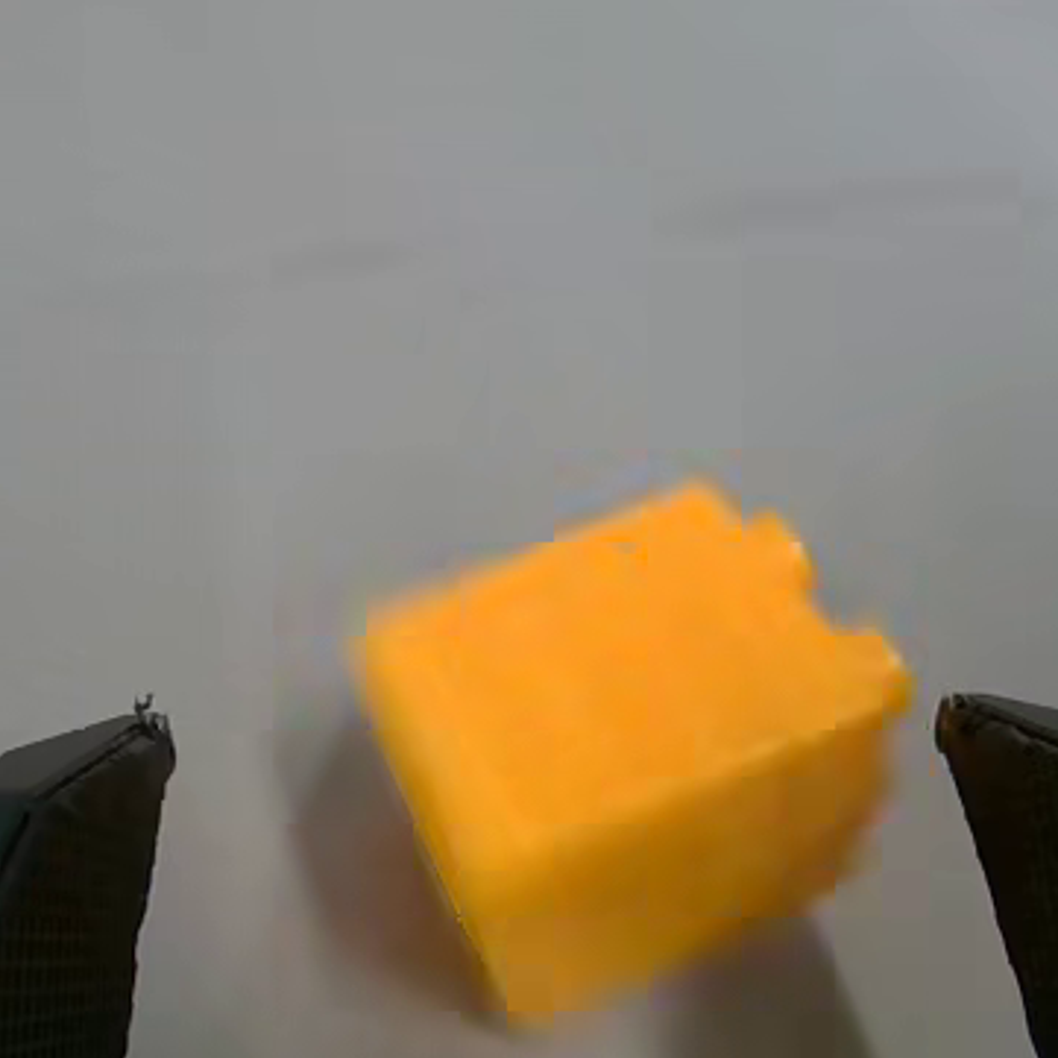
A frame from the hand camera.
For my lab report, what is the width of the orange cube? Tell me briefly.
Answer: A gripper closing on the orange cube needs an opening of about 45 millimetres.
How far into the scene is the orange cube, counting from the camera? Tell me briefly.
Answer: The z-distance from the camera to the orange cube is 99 millimetres.
